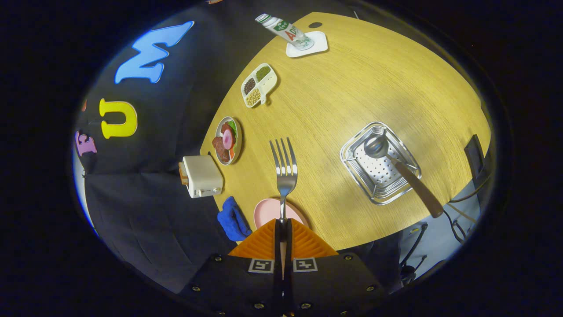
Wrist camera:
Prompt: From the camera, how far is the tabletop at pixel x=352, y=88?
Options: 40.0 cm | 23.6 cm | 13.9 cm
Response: 23.6 cm

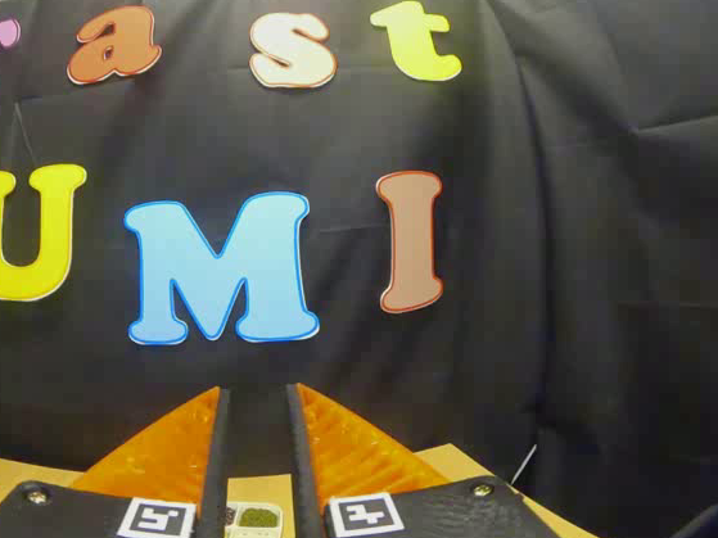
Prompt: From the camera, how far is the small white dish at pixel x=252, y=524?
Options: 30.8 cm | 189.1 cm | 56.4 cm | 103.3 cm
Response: 56.4 cm

